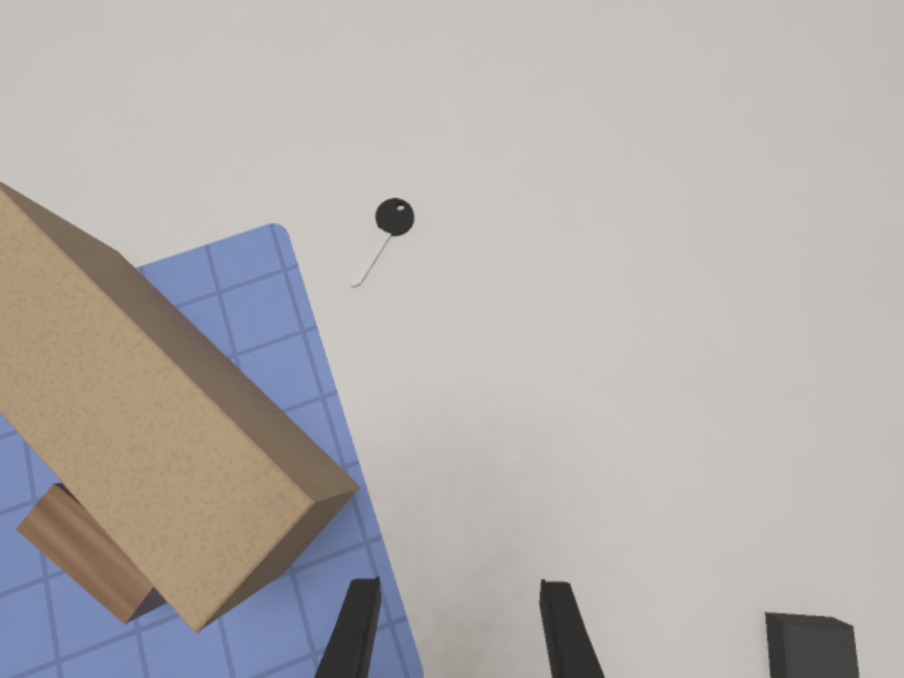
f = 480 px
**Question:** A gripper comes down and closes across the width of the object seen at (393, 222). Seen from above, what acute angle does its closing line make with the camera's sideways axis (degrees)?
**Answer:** 41 deg

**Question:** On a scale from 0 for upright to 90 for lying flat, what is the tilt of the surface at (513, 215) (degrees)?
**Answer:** 90 deg

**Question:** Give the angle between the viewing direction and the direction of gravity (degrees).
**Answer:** 14 deg

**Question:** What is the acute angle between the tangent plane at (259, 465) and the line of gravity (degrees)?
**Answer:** 89 deg

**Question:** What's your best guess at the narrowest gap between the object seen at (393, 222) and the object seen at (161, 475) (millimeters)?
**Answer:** 64 mm

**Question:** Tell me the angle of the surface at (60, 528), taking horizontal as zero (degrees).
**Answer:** 0 deg

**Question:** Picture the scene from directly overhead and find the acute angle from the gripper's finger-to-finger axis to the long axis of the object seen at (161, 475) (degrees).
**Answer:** 41 deg

